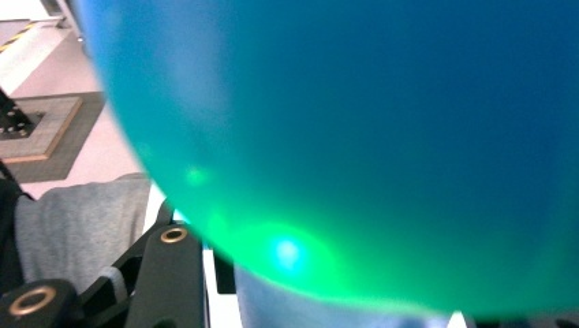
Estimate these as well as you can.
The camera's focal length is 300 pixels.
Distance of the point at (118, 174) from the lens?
111.1 cm
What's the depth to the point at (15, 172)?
110.7 cm
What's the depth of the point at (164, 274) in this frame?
6.4 cm
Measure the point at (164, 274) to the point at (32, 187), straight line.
134.5 cm
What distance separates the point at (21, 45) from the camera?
180.1 cm
